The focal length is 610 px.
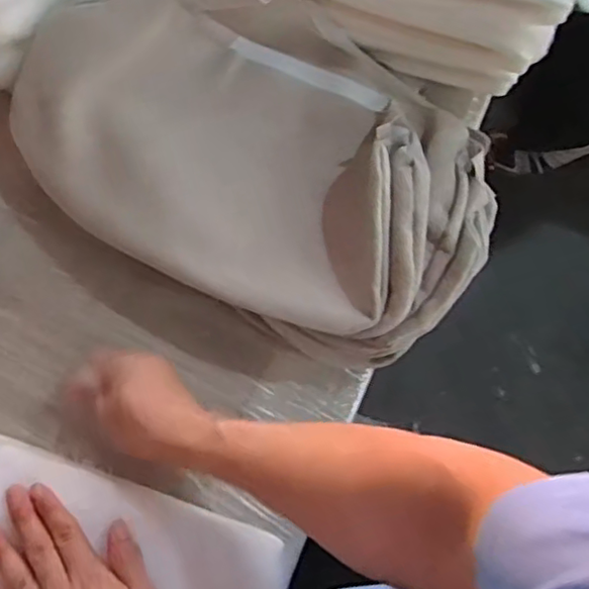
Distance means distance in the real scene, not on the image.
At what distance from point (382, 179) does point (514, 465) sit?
0.28 metres

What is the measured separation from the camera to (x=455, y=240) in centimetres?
60.1

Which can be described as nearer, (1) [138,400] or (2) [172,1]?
(1) [138,400]

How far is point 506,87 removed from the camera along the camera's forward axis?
68.9 centimetres

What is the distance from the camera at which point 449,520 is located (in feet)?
1.35

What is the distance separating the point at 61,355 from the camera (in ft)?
2.01

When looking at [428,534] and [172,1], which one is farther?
[172,1]

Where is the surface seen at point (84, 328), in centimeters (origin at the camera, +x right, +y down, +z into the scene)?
(-21.6, 3.3, 62.0)

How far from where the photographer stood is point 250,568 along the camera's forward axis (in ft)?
1.83

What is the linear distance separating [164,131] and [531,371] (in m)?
1.13

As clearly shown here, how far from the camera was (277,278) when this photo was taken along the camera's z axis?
1.980 feet

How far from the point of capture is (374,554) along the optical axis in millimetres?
449

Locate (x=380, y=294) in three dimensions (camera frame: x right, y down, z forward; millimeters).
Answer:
(76, -4, 584)

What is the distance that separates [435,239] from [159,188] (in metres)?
0.27

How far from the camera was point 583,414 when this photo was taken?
1.47 m

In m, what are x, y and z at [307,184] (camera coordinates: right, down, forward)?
(0.013, -0.117, 0.636)

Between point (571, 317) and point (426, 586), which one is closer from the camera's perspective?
point (426, 586)

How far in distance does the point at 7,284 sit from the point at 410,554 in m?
0.45

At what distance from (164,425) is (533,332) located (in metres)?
1.14

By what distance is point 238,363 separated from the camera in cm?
63.6

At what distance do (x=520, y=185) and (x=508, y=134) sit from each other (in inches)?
7.90

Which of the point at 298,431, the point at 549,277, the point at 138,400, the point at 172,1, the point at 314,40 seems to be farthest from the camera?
the point at 549,277

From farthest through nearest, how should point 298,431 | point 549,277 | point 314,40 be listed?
point 549,277
point 314,40
point 298,431
